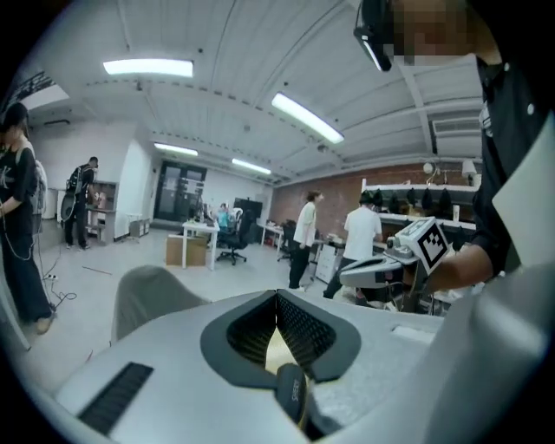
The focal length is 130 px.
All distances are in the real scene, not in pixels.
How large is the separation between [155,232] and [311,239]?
4.74 meters

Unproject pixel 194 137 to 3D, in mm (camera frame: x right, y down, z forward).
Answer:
(-2259, -2411, 2916)

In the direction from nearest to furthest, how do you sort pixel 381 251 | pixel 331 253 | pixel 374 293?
1. pixel 374 293
2. pixel 381 251
3. pixel 331 253

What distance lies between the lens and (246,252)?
382.5cm

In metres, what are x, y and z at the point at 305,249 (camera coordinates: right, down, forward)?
(0.465, 0.400, 2.005)

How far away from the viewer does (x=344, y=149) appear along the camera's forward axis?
8.485ft

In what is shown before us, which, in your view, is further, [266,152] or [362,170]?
[266,152]

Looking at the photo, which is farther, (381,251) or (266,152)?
(266,152)

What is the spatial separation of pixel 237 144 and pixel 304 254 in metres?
3.35

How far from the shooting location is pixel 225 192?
16.669 feet

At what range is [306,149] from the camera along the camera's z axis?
2.95 meters

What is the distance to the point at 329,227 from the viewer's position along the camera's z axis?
327.1 cm

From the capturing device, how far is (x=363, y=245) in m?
1.43

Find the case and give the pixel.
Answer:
(291, 394)

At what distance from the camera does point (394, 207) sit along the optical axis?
149.2 cm

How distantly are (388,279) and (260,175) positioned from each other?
220.99 inches

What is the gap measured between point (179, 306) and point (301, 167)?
15.134 feet

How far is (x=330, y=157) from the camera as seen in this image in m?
2.88
